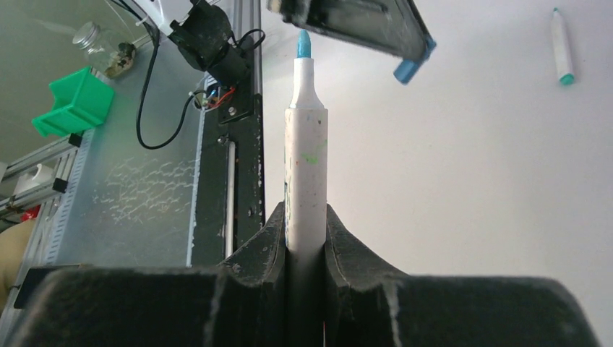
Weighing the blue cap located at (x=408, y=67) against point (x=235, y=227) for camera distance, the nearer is the blue cap located at (x=408, y=67).
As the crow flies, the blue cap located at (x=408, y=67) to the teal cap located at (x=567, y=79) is 253 mm.
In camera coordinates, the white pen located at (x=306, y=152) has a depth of 85 mm.
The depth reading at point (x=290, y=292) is 90 mm.
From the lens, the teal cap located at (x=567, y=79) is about 332 mm away.
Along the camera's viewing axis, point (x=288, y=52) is 560 mm out.
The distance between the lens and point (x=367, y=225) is 364 mm.
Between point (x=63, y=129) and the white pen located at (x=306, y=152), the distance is 884 mm.
